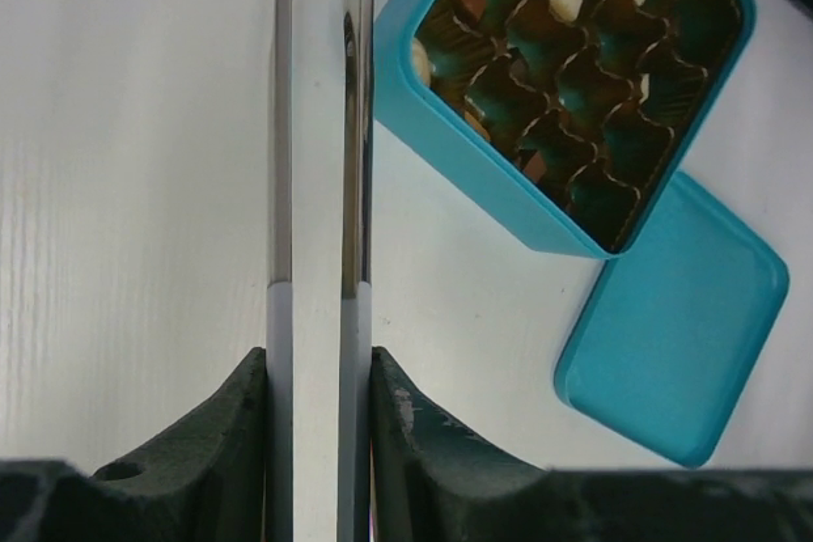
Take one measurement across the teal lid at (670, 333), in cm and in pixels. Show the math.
True size ≈ 18.7 cm
Endpoints: (622, 433), (729, 211)
Size in the image = sqrt((729 - 622)^2 + (433 - 211)^2) = 246 px
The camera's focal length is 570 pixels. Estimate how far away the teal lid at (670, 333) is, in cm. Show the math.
Depth = focal length * true size / size in the image = 570 * 18.7 / 246 = 43.3 cm
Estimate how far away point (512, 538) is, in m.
0.04
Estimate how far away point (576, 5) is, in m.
0.31
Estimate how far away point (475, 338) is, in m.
0.36
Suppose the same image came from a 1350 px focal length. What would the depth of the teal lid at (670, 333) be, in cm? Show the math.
Depth = focal length * true size / size in the image = 1350 * 18.7 / 246 = 102.6 cm
